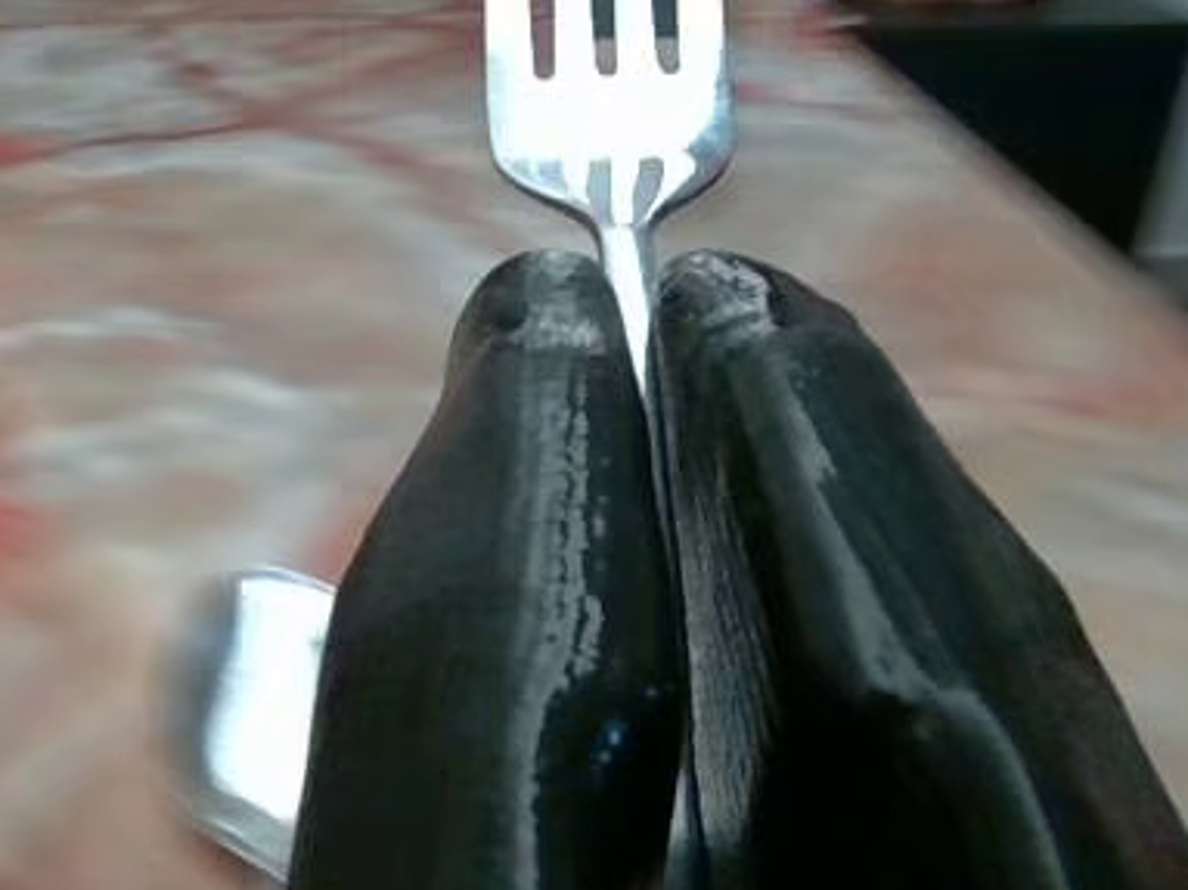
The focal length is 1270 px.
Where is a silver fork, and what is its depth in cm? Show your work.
Position in the image: (615, 147)
Endpoints: (488, 85), (723, 64)
Size in pixels = √((723 − 488)² + (85 − 64)²) = 236 px
Actual size ≈ 2.4 cm
Distance = focal length × actual size ÷ size in pixels = 1270 × 2.4 ÷ 236 = 12.9 cm
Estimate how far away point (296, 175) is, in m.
0.485
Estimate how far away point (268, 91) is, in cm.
58.2
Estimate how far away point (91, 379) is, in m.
0.346
